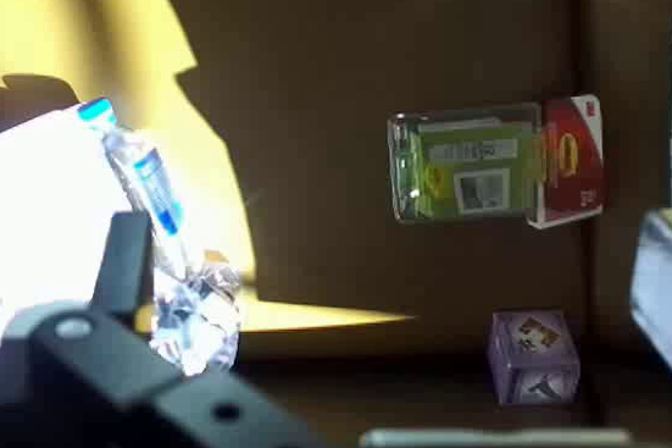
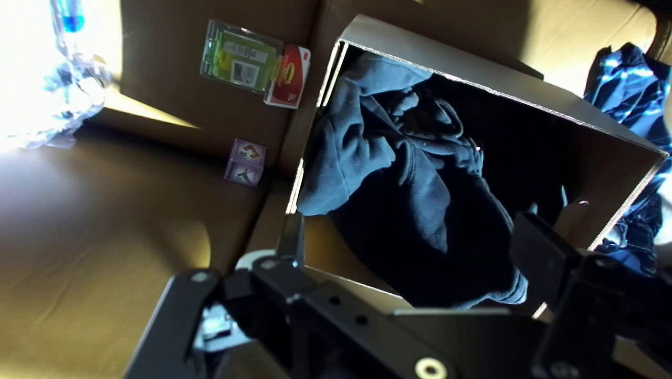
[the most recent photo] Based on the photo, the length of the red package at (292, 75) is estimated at 0.112 m.
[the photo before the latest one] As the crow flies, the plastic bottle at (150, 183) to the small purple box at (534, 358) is 0.376 m.
